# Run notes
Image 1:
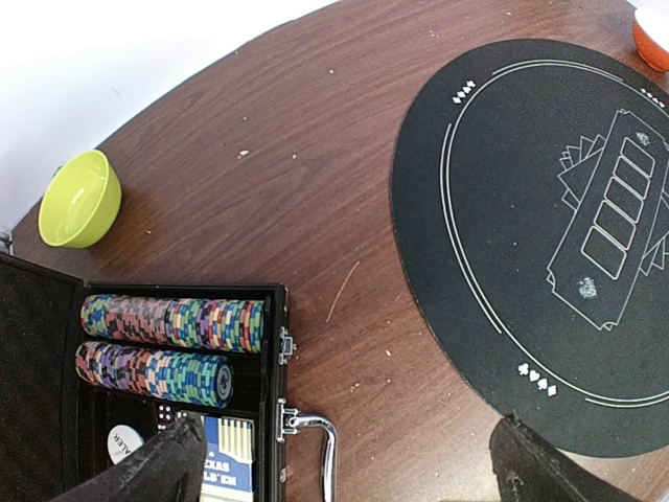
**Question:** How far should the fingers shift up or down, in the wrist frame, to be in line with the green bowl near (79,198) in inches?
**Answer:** up: 0.6 inches

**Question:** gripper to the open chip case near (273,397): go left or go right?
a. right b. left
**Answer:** b

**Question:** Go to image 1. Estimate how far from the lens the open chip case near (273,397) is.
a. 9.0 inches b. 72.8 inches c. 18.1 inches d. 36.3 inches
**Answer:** a

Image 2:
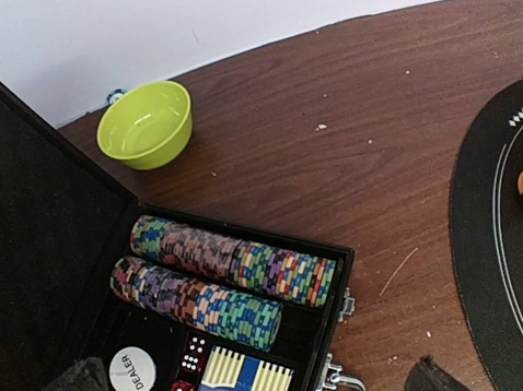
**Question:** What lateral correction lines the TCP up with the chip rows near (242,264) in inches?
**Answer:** left: 0.5 inches

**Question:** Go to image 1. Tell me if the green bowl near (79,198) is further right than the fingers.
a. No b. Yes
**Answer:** a

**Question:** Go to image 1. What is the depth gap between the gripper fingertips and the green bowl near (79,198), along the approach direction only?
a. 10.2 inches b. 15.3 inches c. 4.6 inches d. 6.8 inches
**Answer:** a

